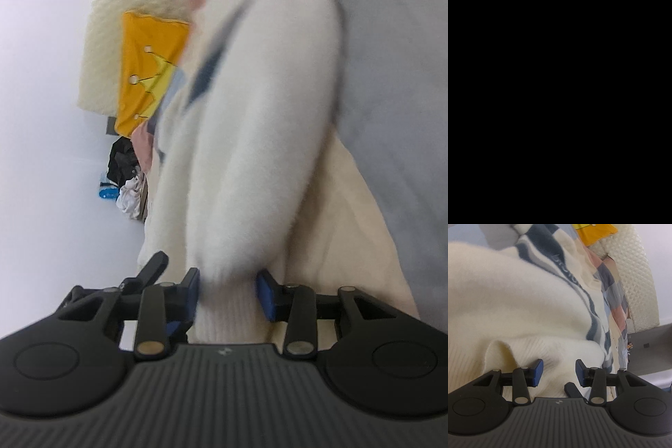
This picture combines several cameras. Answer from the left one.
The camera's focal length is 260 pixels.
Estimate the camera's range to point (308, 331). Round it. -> 7 cm
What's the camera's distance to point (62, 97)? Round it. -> 113 cm
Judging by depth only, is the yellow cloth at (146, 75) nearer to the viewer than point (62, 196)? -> yes
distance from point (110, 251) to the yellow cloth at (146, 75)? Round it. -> 96 cm
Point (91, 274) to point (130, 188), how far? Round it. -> 53 cm
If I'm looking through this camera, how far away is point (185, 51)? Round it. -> 69 cm
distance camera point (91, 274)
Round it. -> 126 cm
